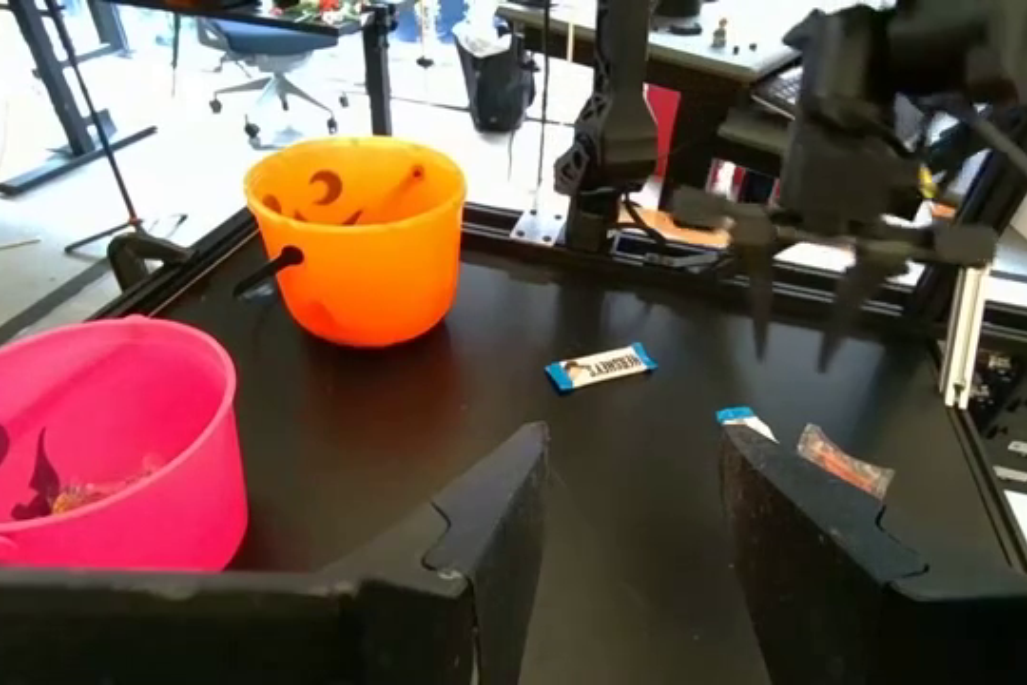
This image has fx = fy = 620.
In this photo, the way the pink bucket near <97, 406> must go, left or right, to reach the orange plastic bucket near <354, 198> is right.
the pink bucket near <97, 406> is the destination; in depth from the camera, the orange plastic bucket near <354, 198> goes closer
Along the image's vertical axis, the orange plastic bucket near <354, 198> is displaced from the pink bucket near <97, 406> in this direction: up.
